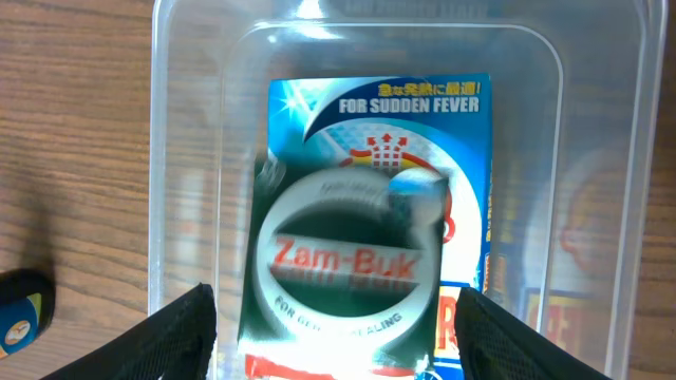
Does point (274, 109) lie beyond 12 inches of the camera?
No

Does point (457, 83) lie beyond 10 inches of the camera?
No

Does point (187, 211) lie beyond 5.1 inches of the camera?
Yes

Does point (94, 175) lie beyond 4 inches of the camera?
Yes

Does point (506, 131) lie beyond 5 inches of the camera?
Yes

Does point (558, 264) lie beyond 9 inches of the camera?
No

